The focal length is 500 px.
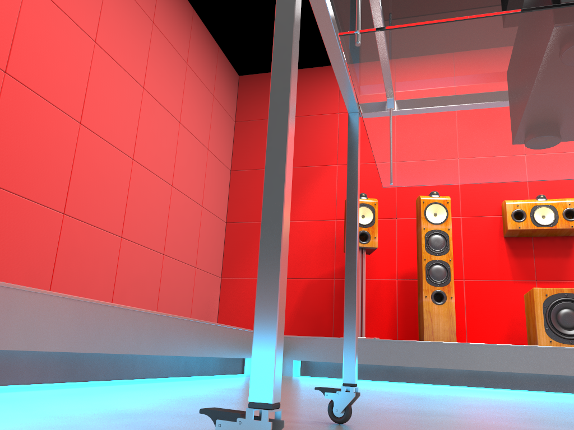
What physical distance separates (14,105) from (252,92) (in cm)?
280

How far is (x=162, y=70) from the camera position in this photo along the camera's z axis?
346 cm

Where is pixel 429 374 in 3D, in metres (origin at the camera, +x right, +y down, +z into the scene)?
(0.90, 1.00, 3.12)

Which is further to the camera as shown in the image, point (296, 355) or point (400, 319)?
point (400, 319)

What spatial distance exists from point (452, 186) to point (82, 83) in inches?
111

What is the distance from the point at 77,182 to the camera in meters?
2.60

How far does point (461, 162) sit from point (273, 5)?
11.6 ft

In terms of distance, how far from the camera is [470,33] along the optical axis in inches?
21.8

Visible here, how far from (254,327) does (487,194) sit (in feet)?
12.4

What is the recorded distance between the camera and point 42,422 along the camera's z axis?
0.78m

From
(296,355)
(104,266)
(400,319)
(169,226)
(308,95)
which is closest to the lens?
(104,266)

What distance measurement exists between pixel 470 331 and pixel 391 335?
0.57 metres

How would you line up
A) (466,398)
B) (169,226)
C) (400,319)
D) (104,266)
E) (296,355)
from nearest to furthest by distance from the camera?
(466,398) < (104,266) < (296,355) < (169,226) < (400,319)

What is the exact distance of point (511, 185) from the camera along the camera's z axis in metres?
3.88

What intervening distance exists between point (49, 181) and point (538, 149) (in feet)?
7.29

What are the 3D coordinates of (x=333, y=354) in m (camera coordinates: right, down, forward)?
(0.29, 0.88, 3.12)

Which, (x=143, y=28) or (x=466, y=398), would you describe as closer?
(x=466, y=398)

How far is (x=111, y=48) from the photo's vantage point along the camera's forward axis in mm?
2913

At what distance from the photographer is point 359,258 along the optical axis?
353cm

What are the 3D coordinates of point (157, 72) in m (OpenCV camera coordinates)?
(-0.89, -0.98, 3.40)

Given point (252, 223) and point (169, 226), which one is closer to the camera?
point (169, 226)

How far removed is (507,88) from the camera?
2.16 ft

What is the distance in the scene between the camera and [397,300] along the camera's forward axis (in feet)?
12.7
